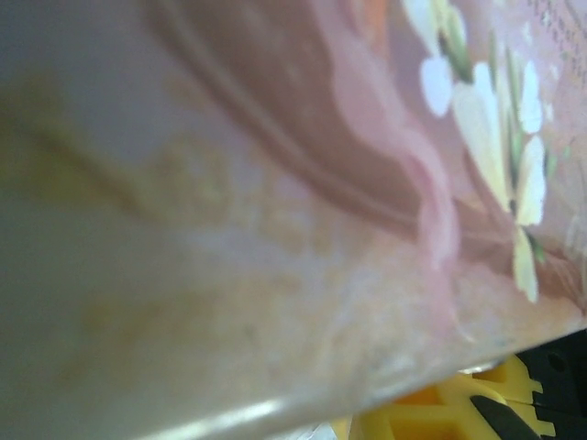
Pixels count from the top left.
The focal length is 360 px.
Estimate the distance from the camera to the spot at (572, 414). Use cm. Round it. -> About 10 cm.
